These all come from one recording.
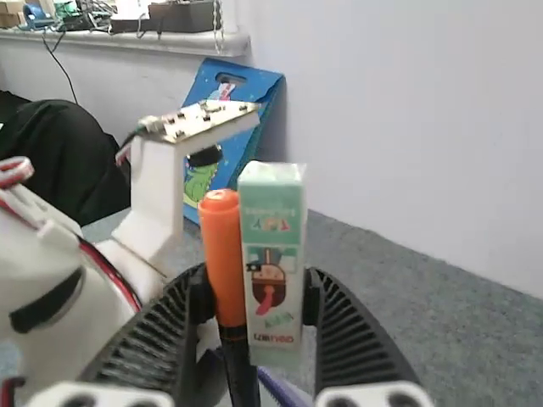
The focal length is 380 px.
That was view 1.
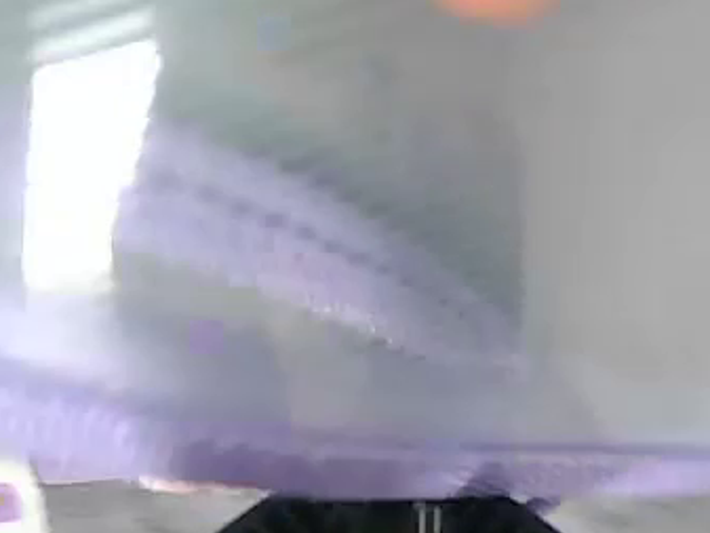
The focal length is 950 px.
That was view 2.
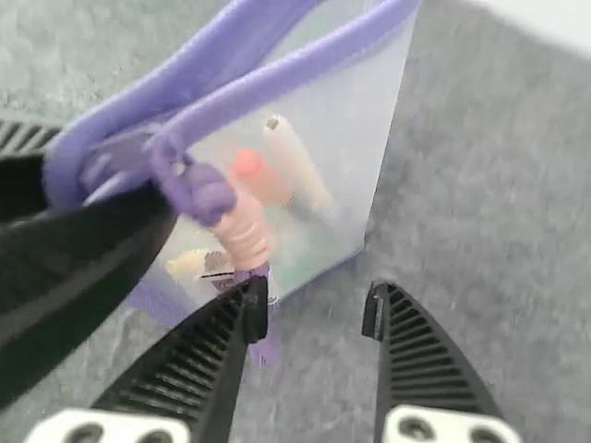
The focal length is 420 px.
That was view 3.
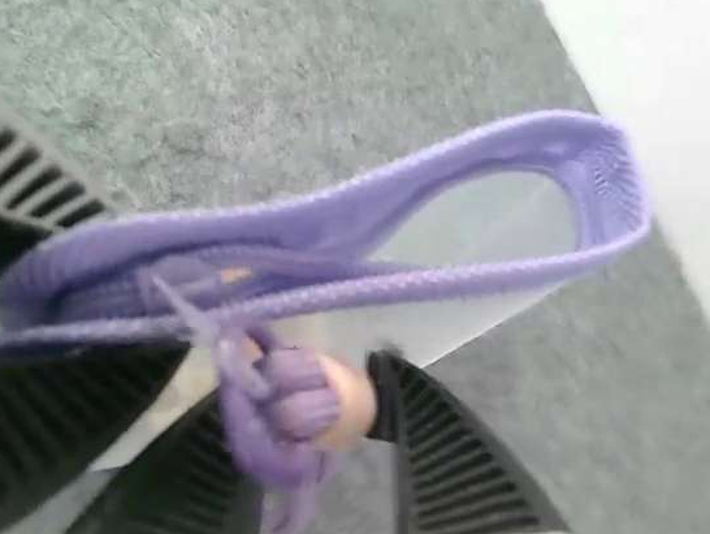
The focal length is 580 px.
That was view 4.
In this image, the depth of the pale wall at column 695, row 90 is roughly 37.7 centimetres.
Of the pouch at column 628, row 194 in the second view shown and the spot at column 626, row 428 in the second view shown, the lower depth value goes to the pouch at column 628, row 194 in the second view shown.
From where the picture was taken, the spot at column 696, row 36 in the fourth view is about 36.4 centimetres away.
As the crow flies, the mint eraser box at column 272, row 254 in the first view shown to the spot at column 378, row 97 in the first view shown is 44.2 centimetres.
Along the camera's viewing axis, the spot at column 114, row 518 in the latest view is 8.1 centimetres out.
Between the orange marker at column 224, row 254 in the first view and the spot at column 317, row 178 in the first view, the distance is 52.4 centimetres.
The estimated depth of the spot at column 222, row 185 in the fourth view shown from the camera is 31.9 centimetres.
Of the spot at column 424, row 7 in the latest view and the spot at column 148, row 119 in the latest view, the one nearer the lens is the spot at column 148, row 119 in the latest view.
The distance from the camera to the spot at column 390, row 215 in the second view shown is 11.3 centimetres.
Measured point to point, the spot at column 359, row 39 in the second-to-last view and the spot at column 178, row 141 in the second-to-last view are 5.5 centimetres apart.
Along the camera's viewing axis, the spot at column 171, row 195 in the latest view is 30.7 centimetres out.
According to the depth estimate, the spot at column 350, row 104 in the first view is 53.2 centimetres from the camera.
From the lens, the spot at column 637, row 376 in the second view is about 12.8 centimetres away.
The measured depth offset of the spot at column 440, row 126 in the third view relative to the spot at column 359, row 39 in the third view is 24.0 centimetres.
